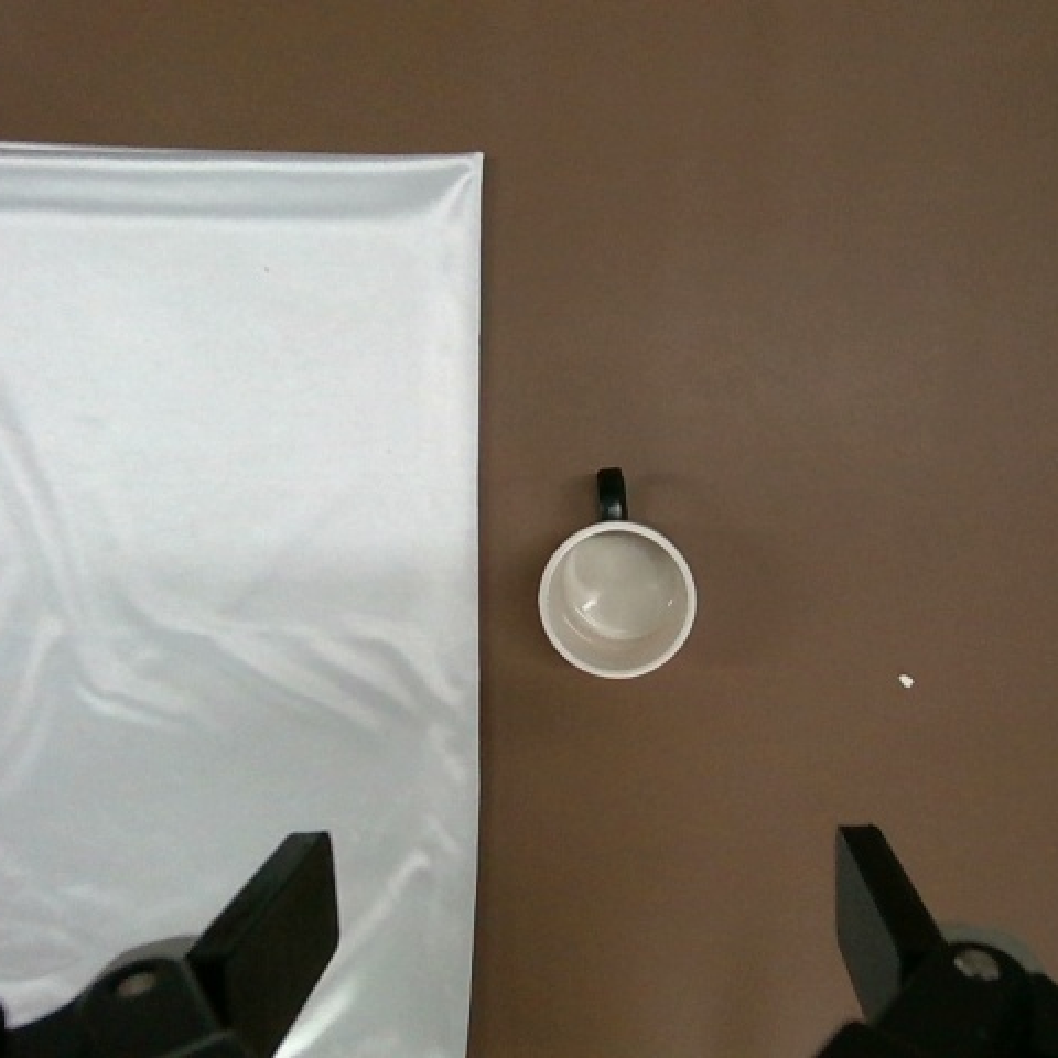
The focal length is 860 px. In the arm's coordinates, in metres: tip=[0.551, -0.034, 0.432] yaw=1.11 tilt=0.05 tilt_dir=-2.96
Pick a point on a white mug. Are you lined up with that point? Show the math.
White mug: at (622, 600)
Spot straight below the gripper: (643, 571)
Gap right in the image ~ -0.015 m
Gap up in the image ~ -0.021 m
Image right, in the arm's axes = (cos(yaw), sin(yaw)) = (cos(1.11), sin(1.11)) = (0.445, 0.896)
Image up, in the arm's axes = (-sin(yaw), cos(yaw)) = (-0.896, 0.445)
Move = gap right * image right + gap up * image up = -0.015 * (0.445, 0.896) + (-0.021) * (-0.896, 0.445) = (0.012, -0.023) m
Target = tip + move = (0.551, -0.034) + (0.012, -0.023) = (0.563, -0.057) m
Distance to move = sqrt(0.012**2 + (-0.023)**2) = 0.026 m
Lined up (within 0.02 m)? 0.026 >= 0.02, so no
